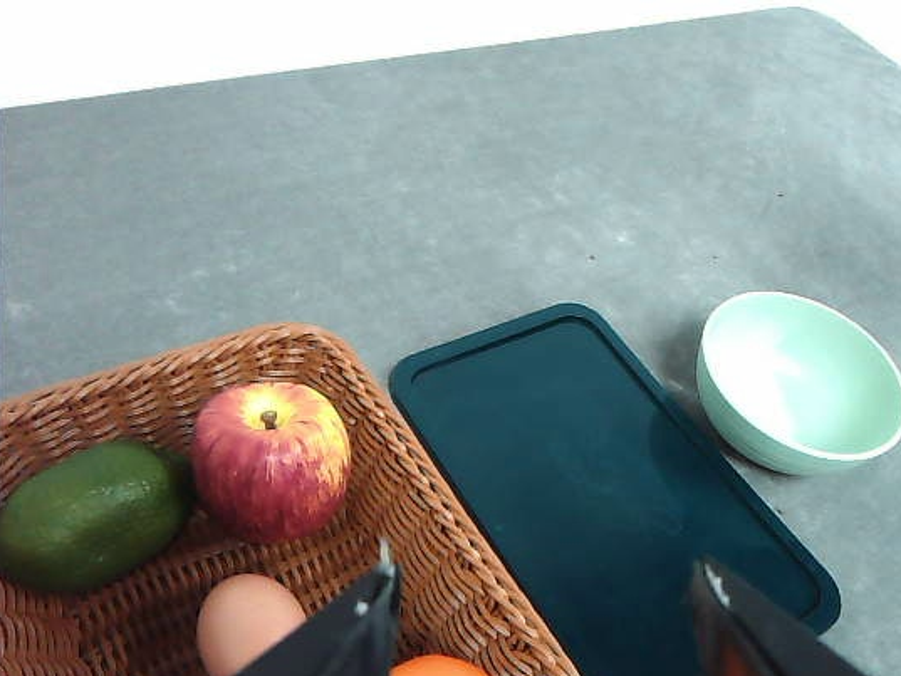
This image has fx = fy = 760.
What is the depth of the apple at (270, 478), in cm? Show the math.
Physical size ≈ 7.4 cm
Edges: (270, 383), (270, 540)
Apparent size = 540 − 383 = 157 px
Distance = focal length × physical size / apparent size = 760 × 7.4 / 157 = 35.8 cm
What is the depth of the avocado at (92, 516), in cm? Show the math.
Physical size ≈ 5.5 cm
Edges: (62, 462), (124, 573)
Apparent size = √((124 − 62)² + (573 − 462)²) = 127 px
Distance = focal length × physical size / apparent size = 760 × 5.5 / 127 = 32.9 cm
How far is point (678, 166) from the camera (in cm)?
71.1
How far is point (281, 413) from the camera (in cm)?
35.3
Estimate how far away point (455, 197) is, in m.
0.612
